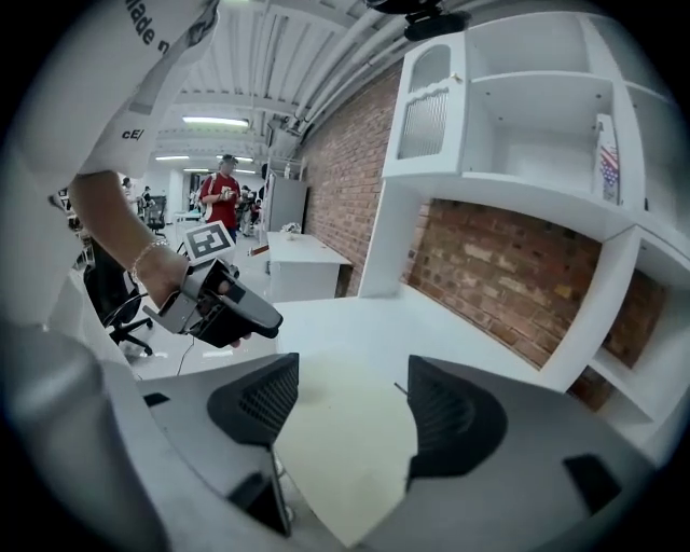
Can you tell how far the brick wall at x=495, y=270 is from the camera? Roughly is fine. 0.48 m.
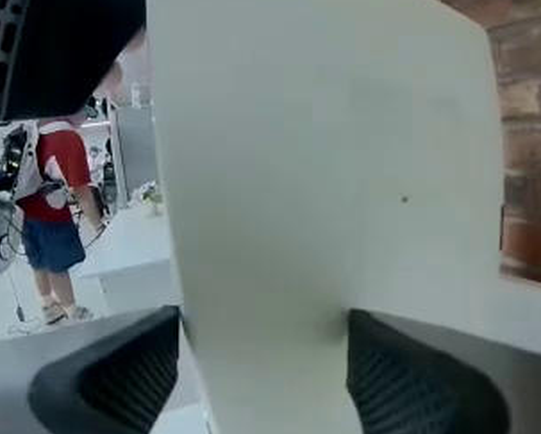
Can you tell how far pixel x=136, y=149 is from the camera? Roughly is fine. 2.01 m.
